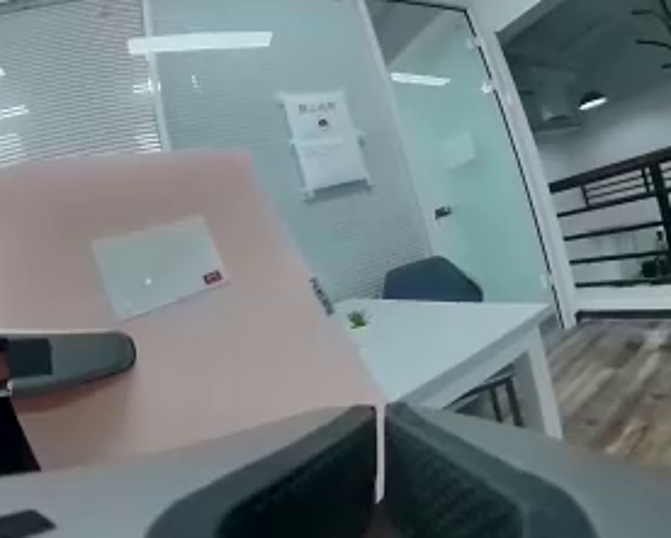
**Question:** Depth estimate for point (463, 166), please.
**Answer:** Roughly 216.8 centimeters.

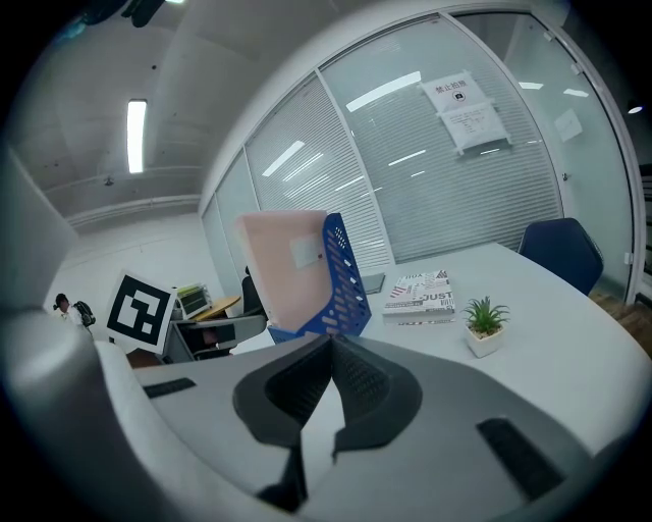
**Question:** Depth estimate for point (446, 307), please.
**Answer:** Roughly 27.5 centimeters.

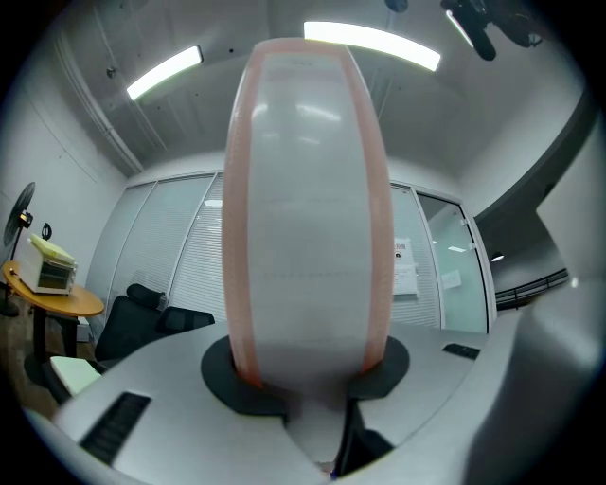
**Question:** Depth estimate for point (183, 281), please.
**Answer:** Roughly 91.5 centimeters.

